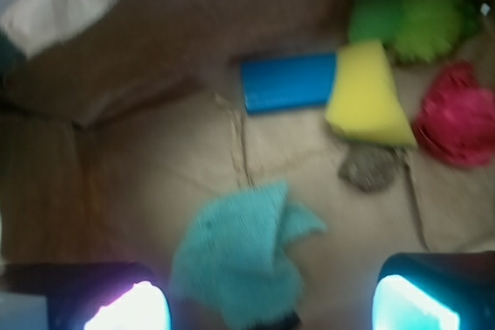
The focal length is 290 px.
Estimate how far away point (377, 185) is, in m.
0.168
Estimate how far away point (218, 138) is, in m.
0.195
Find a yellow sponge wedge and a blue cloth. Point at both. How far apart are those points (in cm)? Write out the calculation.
Yellow sponge wedge: at (364, 112), depth ≈ 15.0 cm
Blue cloth: at (232, 266), depth ≈ 15.5 cm
Offset in the image plane ≈ 10.8 cm
Depth offset = 15.5 - 15.0 = 0.5 cm
Distance = √(offset in the image plane² + depth offset²) = √(10.8² + 0.5²) = 10.8 cm
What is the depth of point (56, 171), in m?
0.148
